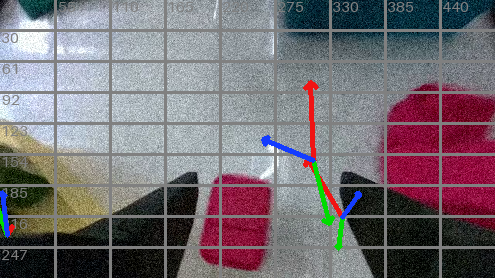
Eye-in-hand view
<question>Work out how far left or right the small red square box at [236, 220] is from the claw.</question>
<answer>left: 0.020 metres</answer>
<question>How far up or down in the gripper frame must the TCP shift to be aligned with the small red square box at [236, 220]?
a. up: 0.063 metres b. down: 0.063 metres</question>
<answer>b.</answer>
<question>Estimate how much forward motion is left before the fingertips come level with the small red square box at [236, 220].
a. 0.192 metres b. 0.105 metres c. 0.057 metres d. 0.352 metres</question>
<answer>c.</answer>
